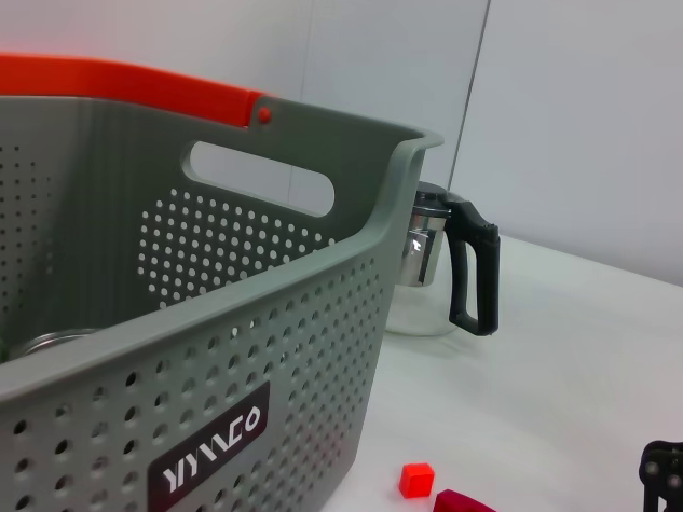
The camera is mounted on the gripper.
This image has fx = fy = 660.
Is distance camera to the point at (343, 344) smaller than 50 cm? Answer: Yes.
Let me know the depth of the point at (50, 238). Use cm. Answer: Roughly 42.8 cm.
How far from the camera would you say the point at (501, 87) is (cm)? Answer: Roughly 89.9 cm.
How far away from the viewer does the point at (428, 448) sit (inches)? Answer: Roughly 16.2 in.
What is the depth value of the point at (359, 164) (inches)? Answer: Roughly 14.3 in.
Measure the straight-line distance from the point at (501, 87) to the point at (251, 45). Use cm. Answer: Roughly 46.2 cm.
